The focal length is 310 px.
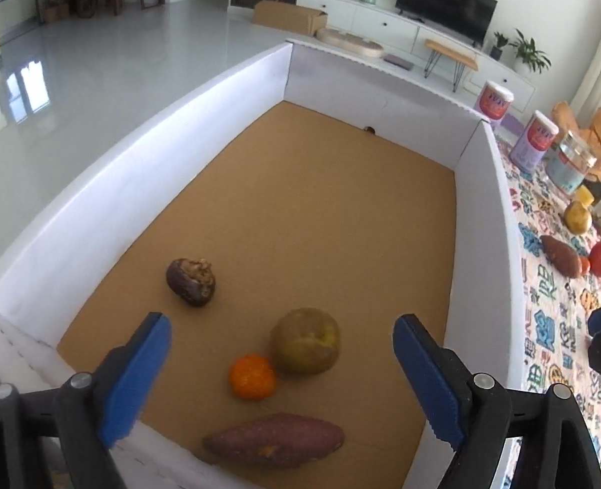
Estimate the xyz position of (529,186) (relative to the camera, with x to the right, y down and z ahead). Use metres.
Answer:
(0.443, -0.104, 0.467)

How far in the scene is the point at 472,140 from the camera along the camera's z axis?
1.177ft

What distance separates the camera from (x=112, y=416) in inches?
2.19

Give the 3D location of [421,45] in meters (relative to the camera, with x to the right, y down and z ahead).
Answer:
(1.113, -1.737, 2.172)

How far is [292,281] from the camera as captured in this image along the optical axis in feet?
0.86

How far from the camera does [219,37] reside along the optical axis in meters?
2.06

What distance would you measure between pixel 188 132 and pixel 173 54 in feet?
7.00

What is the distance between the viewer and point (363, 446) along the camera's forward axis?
0.19 meters

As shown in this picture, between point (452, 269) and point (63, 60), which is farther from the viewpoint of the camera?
point (63, 60)

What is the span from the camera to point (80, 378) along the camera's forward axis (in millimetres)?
62

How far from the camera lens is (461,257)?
29.2 cm

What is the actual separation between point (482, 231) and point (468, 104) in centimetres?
242.9

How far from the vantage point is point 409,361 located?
0.09 metres

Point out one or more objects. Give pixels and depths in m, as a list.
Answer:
- dark mangosteen [191, 281]: 0.215 m
- box [165, 135]: 0.225 m

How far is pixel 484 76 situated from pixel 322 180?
2781 millimetres

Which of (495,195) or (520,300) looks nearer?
(520,300)

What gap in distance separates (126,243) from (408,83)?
0.38m

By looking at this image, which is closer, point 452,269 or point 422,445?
point 422,445
